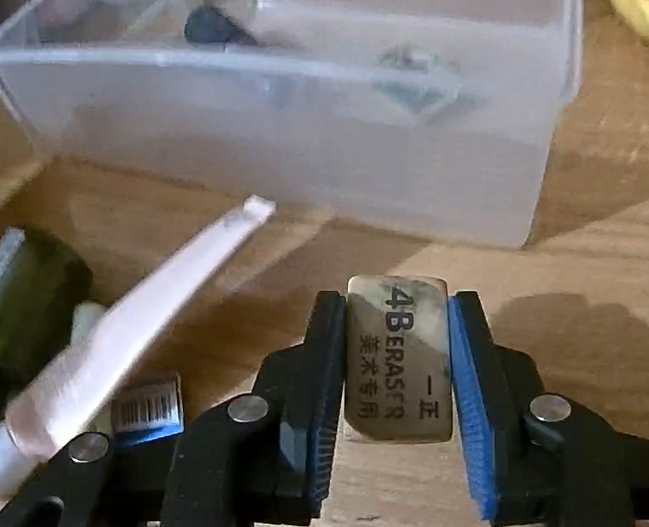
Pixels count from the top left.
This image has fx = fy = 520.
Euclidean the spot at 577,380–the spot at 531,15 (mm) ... 200
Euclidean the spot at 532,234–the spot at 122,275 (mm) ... 163
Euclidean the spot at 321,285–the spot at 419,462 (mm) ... 72
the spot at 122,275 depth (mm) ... 208
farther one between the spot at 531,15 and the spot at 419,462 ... spot at 531,15
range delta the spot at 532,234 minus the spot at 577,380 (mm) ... 33
